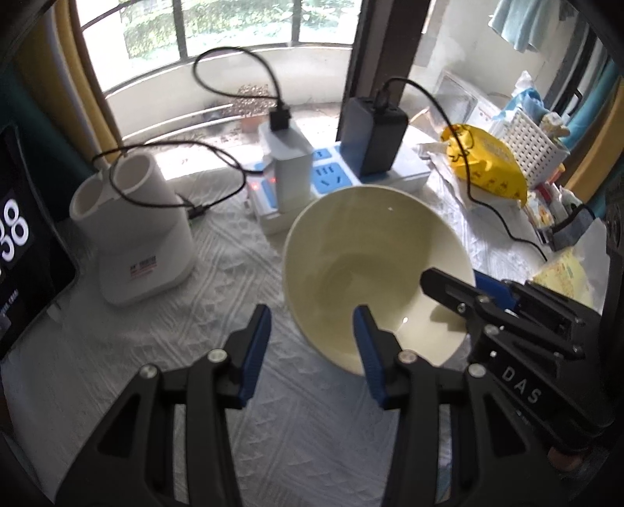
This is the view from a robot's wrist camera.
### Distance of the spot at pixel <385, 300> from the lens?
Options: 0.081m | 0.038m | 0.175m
0.175m

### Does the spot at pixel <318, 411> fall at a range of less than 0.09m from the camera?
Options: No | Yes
No

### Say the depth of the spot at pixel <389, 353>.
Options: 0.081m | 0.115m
0.081m

